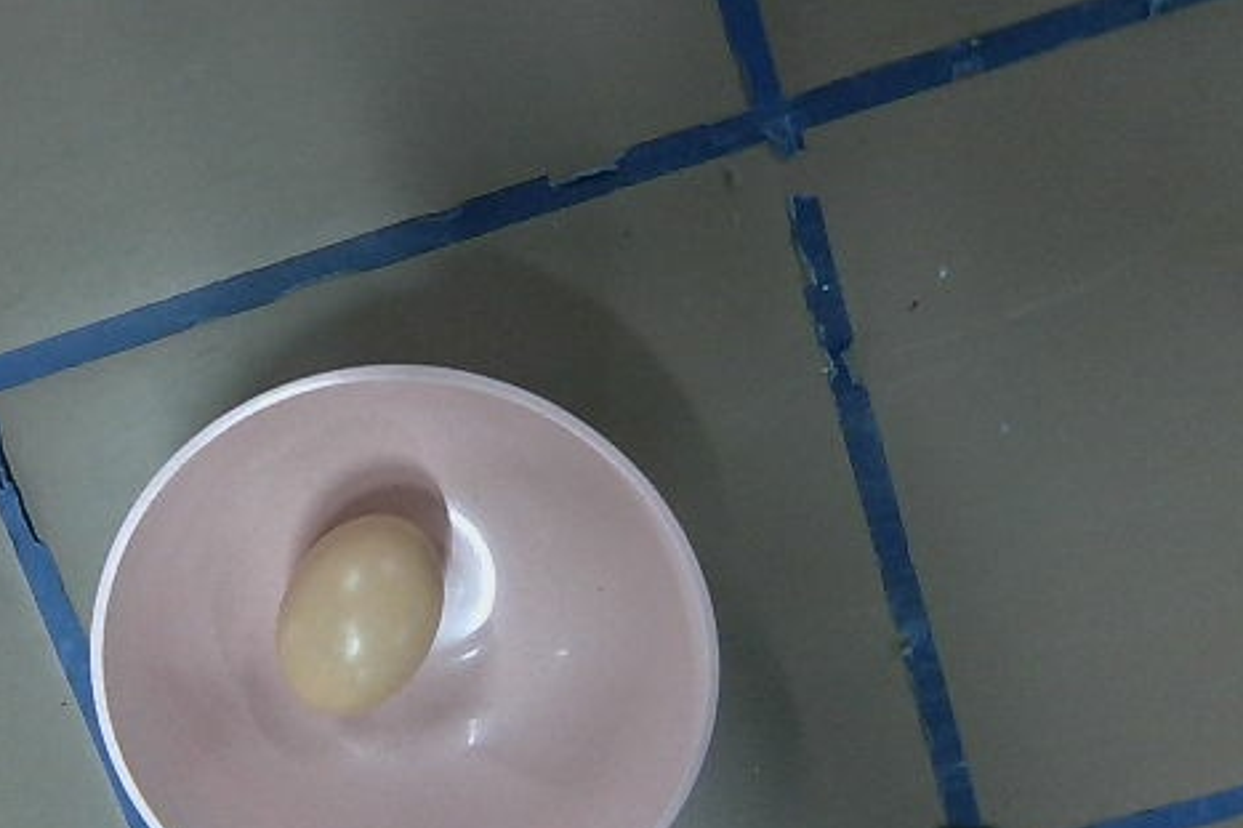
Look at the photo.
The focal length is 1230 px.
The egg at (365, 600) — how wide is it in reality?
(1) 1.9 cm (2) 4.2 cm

2

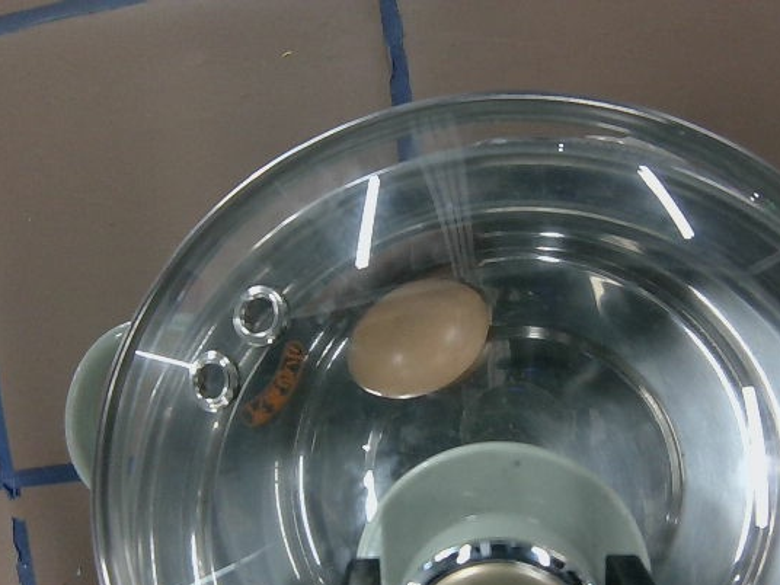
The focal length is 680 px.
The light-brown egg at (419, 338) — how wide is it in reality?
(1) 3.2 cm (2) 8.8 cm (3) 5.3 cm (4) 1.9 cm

3

